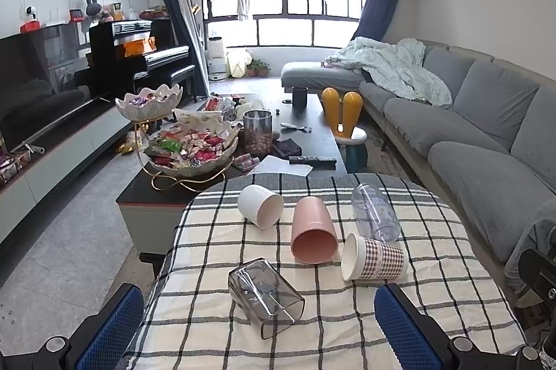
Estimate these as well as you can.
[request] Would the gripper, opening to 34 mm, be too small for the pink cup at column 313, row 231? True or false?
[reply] true
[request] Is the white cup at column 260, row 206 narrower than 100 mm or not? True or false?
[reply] true
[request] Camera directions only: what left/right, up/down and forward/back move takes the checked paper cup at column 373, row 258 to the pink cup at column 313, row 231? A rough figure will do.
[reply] left by 77 mm; up by 34 mm; forward by 72 mm
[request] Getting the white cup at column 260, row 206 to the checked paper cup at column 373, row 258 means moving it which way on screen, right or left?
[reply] right
